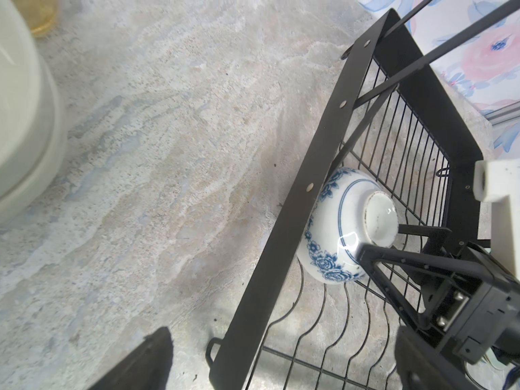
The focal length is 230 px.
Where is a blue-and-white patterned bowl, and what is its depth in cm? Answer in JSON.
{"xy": [353, 217], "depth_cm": 18.7}
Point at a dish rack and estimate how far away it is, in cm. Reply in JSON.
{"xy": [317, 357], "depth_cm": 24.5}
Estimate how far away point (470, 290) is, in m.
0.146
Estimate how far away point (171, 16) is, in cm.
20.3
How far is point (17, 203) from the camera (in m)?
0.103
